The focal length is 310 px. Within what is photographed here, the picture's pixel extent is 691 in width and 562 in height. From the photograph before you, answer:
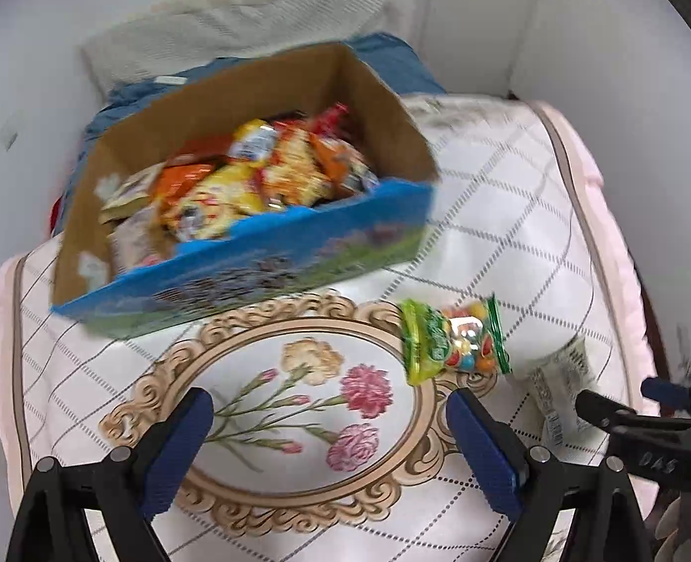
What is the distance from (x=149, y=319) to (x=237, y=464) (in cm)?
15.0

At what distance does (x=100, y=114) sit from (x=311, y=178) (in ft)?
4.35

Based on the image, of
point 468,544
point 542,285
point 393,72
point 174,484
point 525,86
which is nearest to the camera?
point 174,484

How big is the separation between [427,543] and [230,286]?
251 millimetres

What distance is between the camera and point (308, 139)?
0.28 m

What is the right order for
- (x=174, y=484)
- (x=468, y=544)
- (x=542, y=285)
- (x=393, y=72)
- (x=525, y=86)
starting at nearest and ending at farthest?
(x=174, y=484), (x=468, y=544), (x=542, y=285), (x=393, y=72), (x=525, y=86)

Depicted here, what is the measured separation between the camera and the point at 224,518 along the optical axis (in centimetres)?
17.1

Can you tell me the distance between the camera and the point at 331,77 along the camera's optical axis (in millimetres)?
308

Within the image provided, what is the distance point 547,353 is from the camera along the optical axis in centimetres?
22.6

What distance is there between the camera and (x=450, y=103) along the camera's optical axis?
0.37 meters

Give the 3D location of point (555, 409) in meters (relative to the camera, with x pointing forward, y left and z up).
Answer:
(0.200, -0.184, -0.106)

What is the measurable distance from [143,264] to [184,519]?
0.753 ft

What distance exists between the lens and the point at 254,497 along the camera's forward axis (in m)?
0.19

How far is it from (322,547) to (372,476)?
69 mm

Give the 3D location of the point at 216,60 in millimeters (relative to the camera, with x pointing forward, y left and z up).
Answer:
(1036, 564, 1029)

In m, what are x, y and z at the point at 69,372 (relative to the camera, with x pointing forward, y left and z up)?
(0.221, 0.304, -0.096)

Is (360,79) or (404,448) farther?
(360,79)

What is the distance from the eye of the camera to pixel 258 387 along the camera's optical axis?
0.791 feet

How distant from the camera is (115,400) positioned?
22.2cm

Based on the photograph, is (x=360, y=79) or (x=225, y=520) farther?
(x=360, y=79)

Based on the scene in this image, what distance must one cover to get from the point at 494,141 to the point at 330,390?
29.4 cm

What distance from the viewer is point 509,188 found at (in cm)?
25.3

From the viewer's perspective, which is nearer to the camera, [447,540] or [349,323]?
[447,540]
